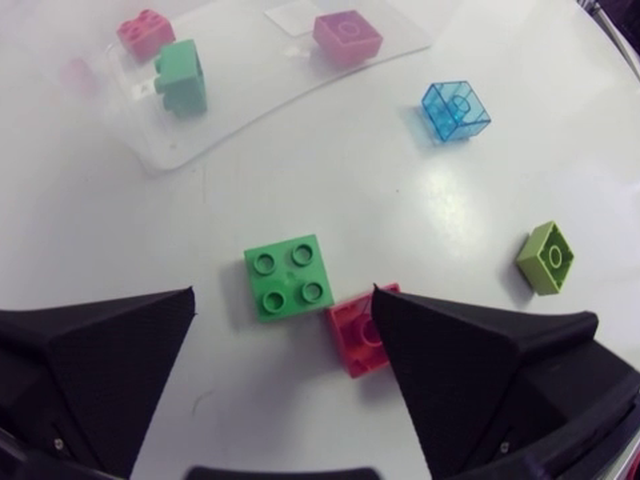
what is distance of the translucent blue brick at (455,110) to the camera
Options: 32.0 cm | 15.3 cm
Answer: 15.3 cm
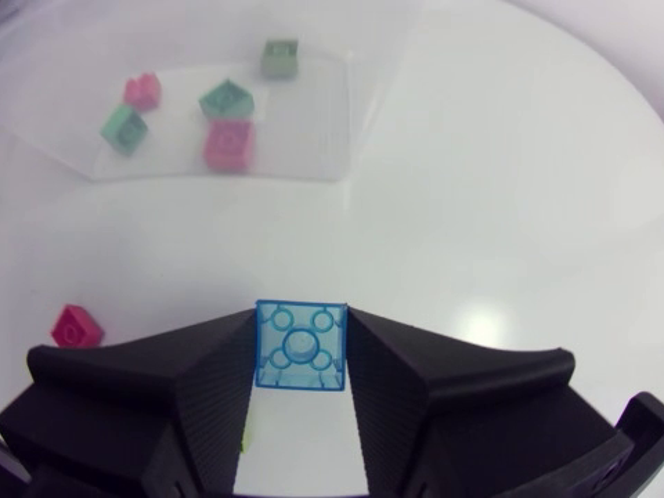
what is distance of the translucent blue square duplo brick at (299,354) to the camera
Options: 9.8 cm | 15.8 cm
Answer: 9.8 cm
